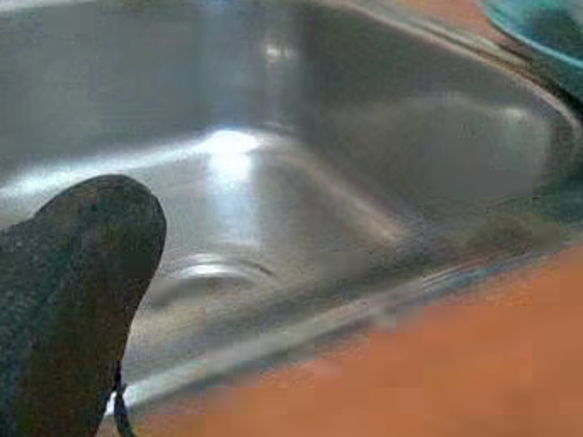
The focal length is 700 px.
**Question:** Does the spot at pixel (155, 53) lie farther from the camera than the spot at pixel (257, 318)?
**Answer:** yes

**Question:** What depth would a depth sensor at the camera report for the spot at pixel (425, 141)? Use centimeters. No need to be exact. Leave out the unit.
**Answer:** 47

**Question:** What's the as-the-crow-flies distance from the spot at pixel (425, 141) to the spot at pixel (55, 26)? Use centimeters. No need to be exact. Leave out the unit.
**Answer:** 29

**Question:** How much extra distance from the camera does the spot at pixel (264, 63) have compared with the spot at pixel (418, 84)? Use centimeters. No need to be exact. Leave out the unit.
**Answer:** 12

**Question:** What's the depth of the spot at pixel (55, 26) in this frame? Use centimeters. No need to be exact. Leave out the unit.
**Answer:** 51

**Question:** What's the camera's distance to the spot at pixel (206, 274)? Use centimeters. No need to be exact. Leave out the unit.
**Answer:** 49

